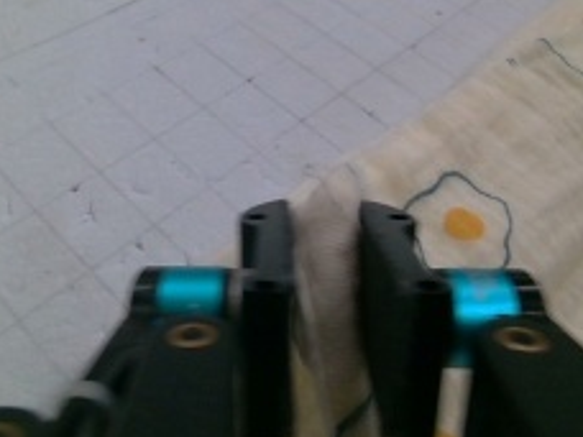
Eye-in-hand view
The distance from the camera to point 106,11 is 193 mm.
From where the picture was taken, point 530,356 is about 67 mm away.
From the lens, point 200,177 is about 156 mm away.
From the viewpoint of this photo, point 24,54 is 174 mm away.
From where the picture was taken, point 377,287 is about 90 mm away.
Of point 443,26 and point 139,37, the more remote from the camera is point 443,26.
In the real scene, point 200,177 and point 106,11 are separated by 81 mm, point to point.
